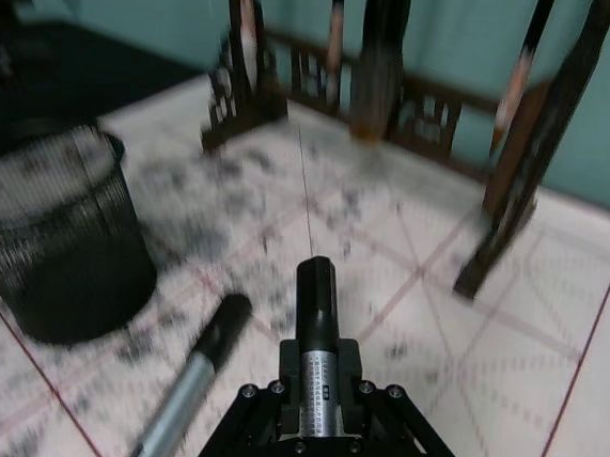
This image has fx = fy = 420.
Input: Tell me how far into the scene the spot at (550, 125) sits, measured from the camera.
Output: 21.9cm
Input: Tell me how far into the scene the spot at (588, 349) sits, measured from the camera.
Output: 23.8cm
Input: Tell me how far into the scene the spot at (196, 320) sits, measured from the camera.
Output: 25.0cm
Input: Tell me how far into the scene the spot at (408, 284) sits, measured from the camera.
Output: 27.3cm
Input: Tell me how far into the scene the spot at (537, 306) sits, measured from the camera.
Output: 26.0cm
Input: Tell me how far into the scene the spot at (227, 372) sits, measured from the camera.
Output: 22.7cm
